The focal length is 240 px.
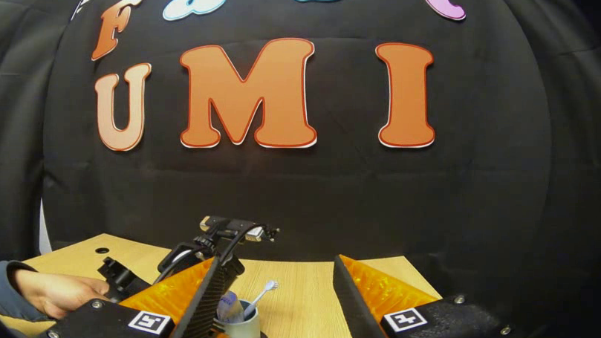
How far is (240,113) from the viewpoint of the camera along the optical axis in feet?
2.07

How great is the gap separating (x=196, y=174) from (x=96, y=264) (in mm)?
556

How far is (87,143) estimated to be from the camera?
0.69 m

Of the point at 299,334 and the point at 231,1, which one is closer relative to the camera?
the point at 299,334

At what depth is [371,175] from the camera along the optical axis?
654 millimetres

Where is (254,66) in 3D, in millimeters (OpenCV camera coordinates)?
(-122, -324, 600)

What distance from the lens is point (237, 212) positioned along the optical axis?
0.70m

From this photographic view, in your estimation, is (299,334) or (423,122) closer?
(299,334)

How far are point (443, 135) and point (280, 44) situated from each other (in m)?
0.56

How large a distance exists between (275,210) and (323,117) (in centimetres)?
33.1

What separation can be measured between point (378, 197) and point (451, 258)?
17.72 inches

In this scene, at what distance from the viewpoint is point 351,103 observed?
2.012ft

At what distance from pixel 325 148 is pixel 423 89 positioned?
0.35m

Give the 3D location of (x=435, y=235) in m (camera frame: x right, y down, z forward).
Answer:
(0.459, 0.252, 0.682)

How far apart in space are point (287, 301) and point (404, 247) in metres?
0.42

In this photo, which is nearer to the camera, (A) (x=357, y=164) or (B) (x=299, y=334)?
(B) (x=299, y=334)

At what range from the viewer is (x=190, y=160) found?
679mm

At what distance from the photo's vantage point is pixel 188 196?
2.303 ft

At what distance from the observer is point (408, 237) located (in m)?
0.69

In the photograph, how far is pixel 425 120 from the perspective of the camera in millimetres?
606

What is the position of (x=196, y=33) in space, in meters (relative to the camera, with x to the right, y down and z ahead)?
(-0.319, -0.490, 0.593)
